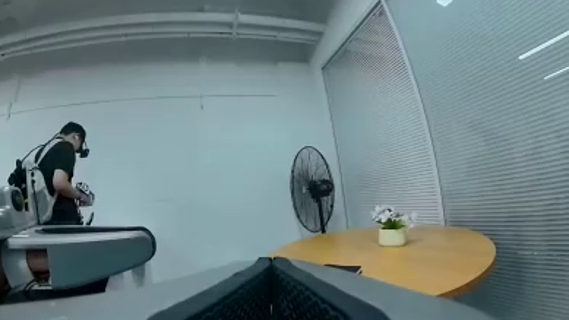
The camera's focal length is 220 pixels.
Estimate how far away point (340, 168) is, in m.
2.234
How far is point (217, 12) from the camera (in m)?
2.044
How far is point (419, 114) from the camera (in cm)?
127.7
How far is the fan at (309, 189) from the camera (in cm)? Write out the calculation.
True size: about 38.7 cm
Edges: (291, 189), (334, 189)
Size in the image = 334 - 291 = 43 px
Depth = focal length * true size / size in the image = 220 * 38.7 / 43 = 198.0 cm
